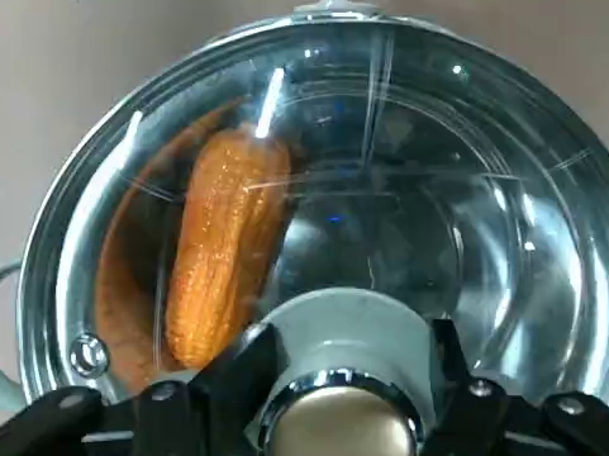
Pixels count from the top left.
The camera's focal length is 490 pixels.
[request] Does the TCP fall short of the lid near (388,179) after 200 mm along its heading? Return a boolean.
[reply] False
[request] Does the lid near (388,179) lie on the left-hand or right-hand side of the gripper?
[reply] right
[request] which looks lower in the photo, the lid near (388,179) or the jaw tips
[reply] The jaw tips
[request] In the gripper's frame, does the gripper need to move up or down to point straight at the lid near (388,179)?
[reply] Up
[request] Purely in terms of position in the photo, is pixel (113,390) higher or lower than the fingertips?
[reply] Lower
